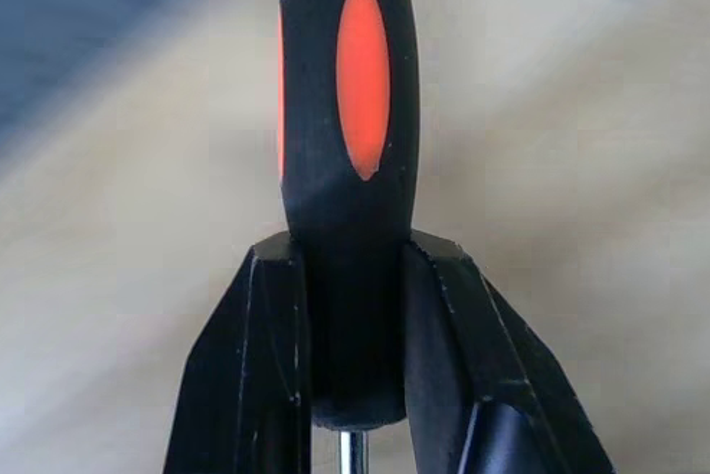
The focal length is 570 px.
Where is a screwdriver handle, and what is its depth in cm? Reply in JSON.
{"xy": [347, 32], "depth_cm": 8.7}
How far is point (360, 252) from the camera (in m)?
0.087
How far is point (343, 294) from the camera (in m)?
0.088
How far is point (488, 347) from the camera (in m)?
0.068
